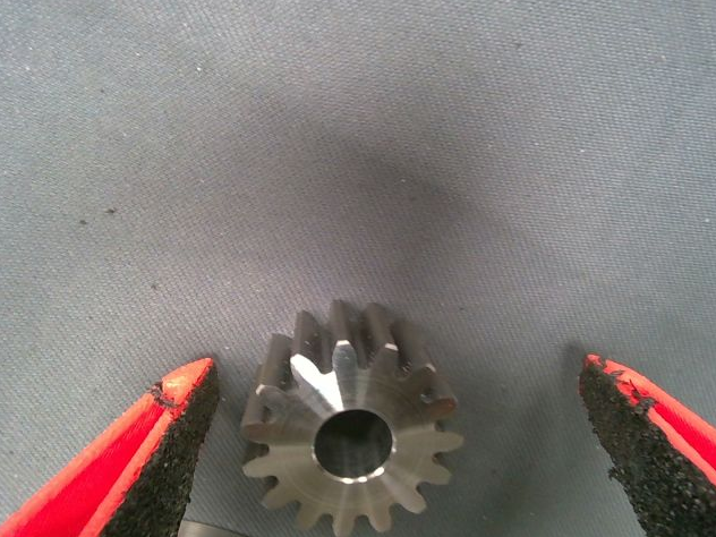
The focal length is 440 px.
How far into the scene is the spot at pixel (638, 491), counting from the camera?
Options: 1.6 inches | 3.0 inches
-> 3.0 inches
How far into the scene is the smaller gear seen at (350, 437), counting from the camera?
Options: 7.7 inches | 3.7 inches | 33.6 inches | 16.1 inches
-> 3.7 inches
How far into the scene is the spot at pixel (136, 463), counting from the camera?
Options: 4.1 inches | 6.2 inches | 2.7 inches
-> 2.7 inches
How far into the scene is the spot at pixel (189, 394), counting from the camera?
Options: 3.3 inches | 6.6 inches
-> 3.3 inches
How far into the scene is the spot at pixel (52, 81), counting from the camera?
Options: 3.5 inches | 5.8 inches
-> 3.5 inches
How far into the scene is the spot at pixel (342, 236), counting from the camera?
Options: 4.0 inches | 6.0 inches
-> 4.0 inches
